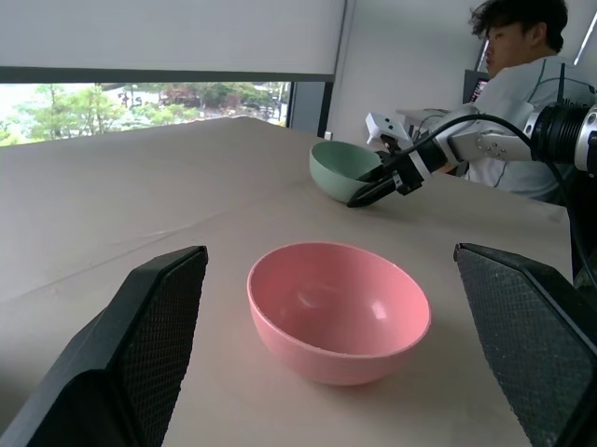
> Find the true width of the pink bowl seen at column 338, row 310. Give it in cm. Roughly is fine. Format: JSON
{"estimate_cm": 13}
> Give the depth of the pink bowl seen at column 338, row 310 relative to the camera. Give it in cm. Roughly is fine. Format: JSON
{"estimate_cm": 32}
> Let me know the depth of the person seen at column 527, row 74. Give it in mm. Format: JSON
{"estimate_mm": 927}
